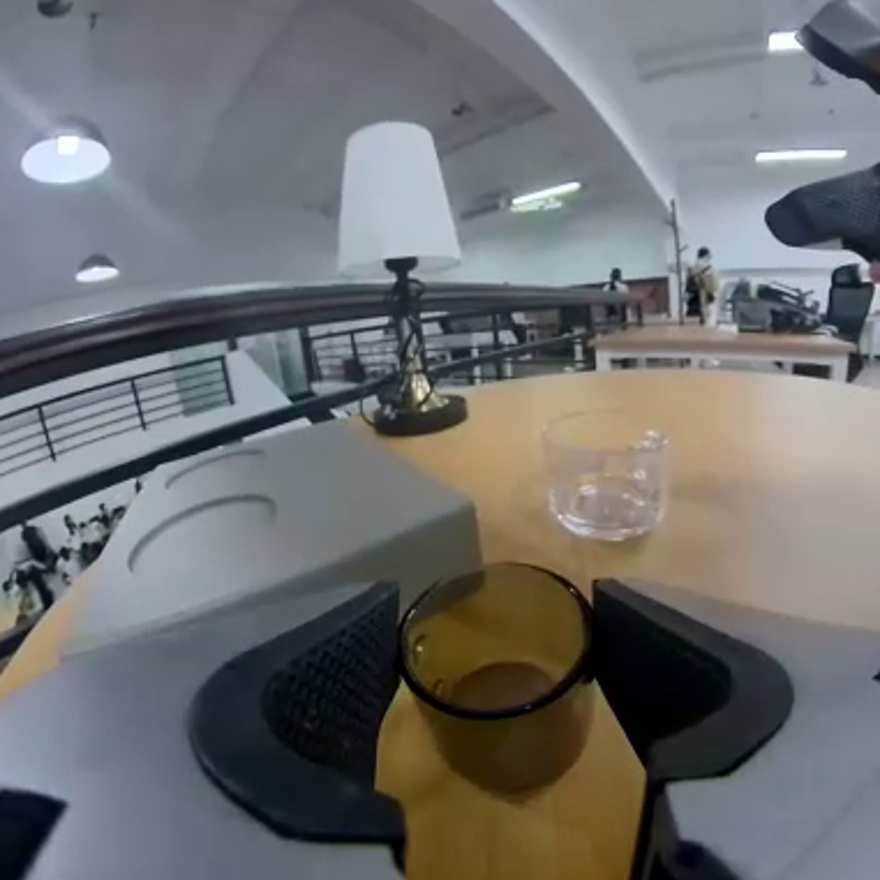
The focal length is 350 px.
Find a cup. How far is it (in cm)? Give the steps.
Pixel: (606, 458)
Edges: (548, 474), (666, 474)
Apparent span = 666 - 548 = 118 px
Actual span: about 6.5 cm
Depth = focal length * actual span / apparent span = 350 * 6.5 / 118 = 19.3 cm
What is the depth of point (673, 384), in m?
0.570
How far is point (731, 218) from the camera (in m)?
4.652
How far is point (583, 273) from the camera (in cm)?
618.6
